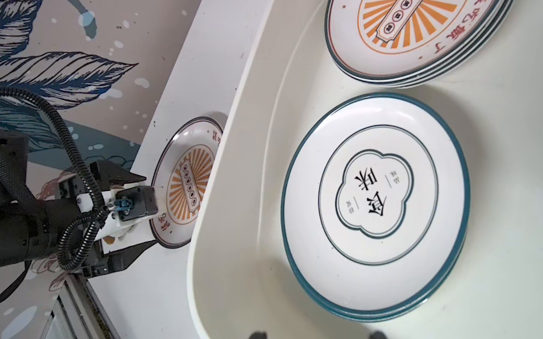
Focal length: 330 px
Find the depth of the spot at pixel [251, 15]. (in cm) 52 cm.
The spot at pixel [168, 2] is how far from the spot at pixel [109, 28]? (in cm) 12 cm.
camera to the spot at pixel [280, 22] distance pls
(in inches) 13 in.
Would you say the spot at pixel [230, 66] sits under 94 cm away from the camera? Yes.
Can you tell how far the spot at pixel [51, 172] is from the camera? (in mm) 656 mm.
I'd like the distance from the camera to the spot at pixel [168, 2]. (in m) 0.69 m.
